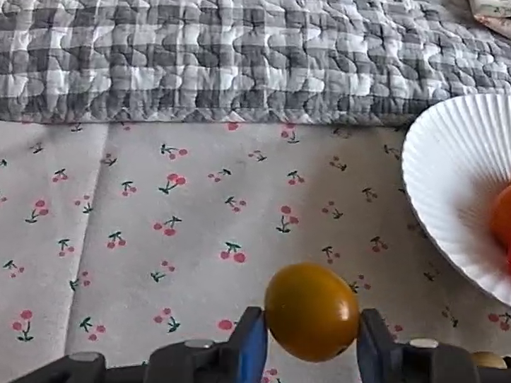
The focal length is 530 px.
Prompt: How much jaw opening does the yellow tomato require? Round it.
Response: 0.03 m

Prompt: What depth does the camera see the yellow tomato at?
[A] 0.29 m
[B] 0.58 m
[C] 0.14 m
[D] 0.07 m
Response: [C]

